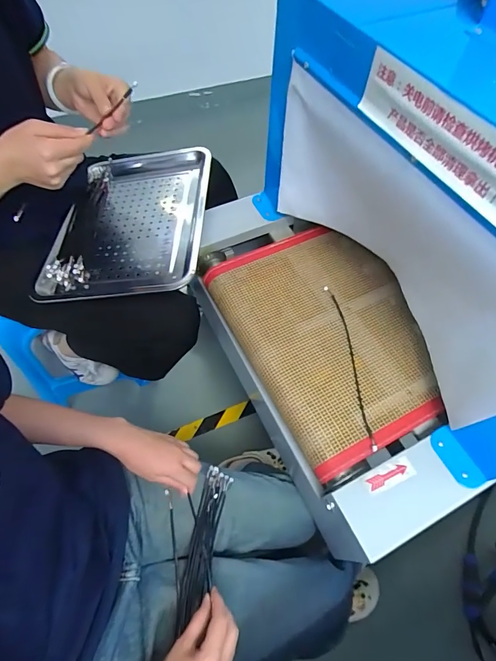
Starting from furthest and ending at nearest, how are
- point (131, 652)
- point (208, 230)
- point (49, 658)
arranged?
1. point (208, 230)
2. point (131, 652)
3. point (49, 658)

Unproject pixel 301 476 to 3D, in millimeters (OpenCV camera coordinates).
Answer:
(97, 267, 669)

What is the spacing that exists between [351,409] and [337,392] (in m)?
0.032

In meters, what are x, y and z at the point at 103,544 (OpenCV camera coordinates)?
(-0.175, 0.260, 0.444)

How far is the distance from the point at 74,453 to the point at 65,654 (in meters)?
0.231

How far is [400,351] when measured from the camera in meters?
0.585

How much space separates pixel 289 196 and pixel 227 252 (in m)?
0.156

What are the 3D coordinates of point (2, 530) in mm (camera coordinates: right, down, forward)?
(-218, 178, 326)

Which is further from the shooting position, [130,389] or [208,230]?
[130,389]

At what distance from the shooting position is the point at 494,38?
38.4 cm

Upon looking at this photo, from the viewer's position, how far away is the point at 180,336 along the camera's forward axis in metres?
0.663

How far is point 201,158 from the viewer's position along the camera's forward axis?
77.5 centimetres

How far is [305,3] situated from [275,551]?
0.792 m

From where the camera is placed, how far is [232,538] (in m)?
0.559

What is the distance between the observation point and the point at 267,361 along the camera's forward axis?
587 mm

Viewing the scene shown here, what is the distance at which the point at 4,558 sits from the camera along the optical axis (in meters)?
0.321

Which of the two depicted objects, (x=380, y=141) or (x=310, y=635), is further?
(x=310, y=635)

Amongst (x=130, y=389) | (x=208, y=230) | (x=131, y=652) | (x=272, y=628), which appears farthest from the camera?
(x=130, y=389)

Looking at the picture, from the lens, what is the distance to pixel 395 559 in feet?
3.117

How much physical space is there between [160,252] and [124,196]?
208 mm

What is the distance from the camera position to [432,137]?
0.356 meters

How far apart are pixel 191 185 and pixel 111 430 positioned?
50.6 centimetres

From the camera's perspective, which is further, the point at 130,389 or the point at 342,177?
the point at 130,389
